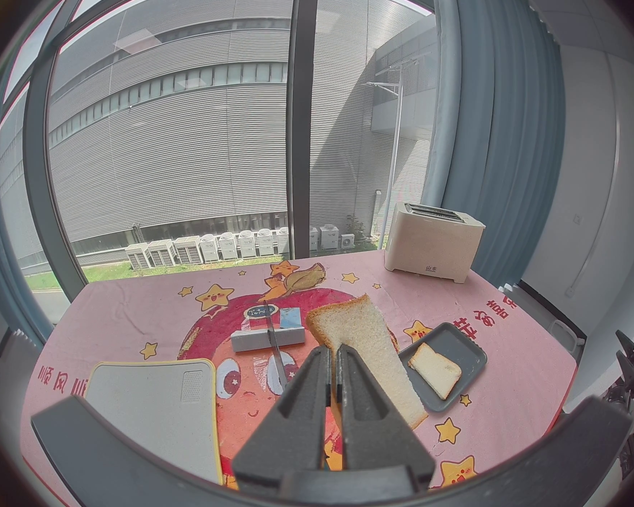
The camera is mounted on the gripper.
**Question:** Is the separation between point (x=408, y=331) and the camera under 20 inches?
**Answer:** yes

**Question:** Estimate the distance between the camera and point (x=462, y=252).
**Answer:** As far as I can tell, point (x=462, y=252) is 15.1 inches from the camera.

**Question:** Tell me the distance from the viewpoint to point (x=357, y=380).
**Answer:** Along the camera's viewing axis, point (x=357, y=380) is 2.3 inches out.

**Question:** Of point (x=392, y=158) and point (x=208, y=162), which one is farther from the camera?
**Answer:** Between point (x=208, y=162) and point (x=392, y=158), the object deeper in the scene is point (x=392, y=158).

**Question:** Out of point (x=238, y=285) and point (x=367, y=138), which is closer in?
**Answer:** Weighing point (x=238, y=285) against point (x=367, y=138) for camera distance, the nearer is point (x=238, y=285).

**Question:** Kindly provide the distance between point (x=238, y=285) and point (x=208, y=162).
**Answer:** From point (x=238, y=285) to point (x=208, y=162) it is 19.8 inches.

